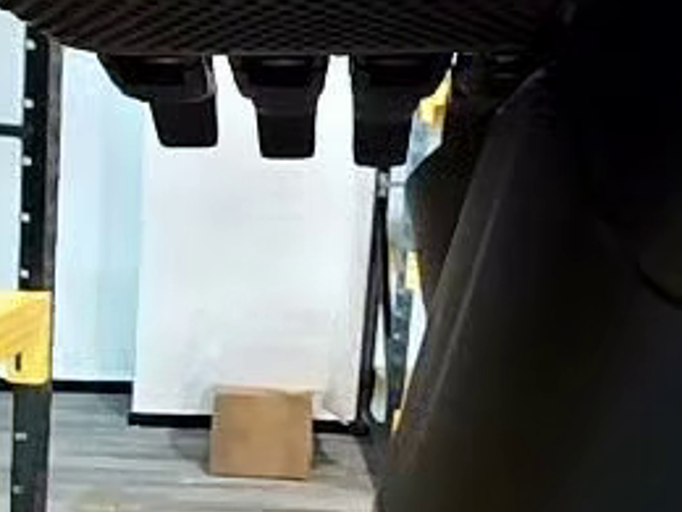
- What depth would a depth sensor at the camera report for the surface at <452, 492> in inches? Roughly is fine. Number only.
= 3
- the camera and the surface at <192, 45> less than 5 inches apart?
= Yes.
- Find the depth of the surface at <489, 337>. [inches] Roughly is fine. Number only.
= 3
